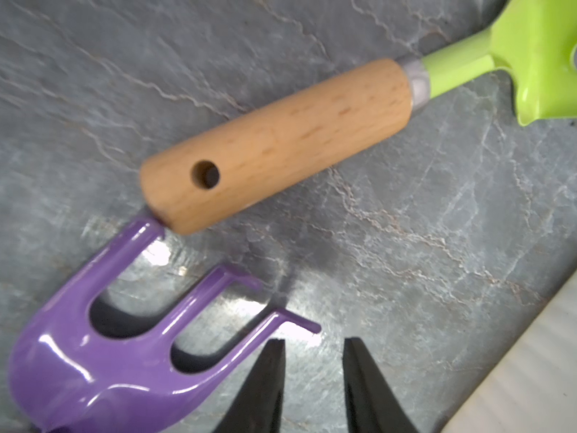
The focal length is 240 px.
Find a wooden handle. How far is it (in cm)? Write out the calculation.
Location: (207, 178)
Opposite edges: (149, 206), (408, 82)
Apparent size = sqrt((408 - 149)^2 + (206 - 82)^2) = 287 px
Real size: about 7.9 cm
Depth = focal length * real size / apparent size = 240 * 7.9 / 287 = 6.6 cm
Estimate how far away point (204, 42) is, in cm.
7.3
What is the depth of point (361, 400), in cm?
6.5
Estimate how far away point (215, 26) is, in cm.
7.3
